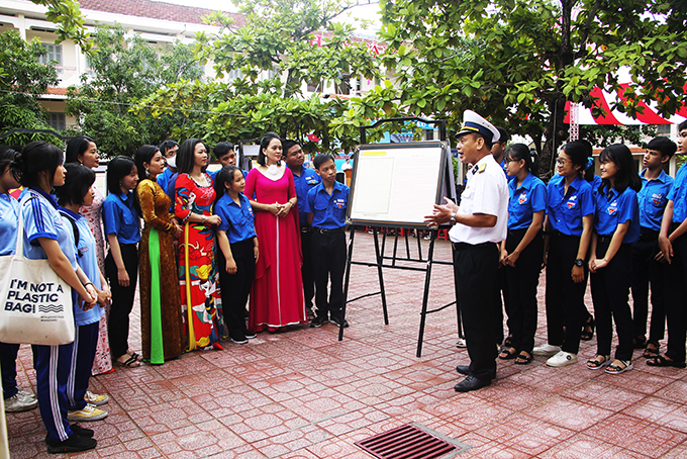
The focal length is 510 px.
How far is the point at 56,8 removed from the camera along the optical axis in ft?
13.0

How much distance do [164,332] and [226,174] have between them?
5.12 feet

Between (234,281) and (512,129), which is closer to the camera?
(234,281)

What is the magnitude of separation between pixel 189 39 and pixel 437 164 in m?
24.2

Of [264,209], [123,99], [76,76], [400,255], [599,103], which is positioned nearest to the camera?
[264,209]

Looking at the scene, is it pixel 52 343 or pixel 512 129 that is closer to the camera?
pixel 52 343

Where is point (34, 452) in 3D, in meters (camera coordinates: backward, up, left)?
(-2.93, -1.27, 1.76)

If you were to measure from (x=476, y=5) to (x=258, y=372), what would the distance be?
15.0 ft

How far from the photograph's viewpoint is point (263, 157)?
552 cm

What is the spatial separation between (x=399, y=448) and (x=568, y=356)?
2.07 metres

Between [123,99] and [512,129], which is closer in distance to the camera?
[512,129]

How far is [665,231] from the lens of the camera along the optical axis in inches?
168

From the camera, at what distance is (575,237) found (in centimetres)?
426

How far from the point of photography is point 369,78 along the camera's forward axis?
8.35 m

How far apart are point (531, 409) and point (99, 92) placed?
1914 cm

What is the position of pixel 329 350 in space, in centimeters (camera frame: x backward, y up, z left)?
(-480, -113, 13)

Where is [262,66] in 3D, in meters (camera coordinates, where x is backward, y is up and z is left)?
(-8.26, 2.63, 1.31)

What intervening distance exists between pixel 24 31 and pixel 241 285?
77.1 feet

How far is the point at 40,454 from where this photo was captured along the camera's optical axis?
115 inches

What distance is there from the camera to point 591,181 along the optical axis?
4.50m

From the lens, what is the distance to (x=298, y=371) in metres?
4.23

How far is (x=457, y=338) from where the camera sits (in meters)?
5.14

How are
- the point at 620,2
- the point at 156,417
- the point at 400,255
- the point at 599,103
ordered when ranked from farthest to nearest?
1. the point at 400,255
2. the point at 599,103
3. the point at 620,2
4. the point at 156,417
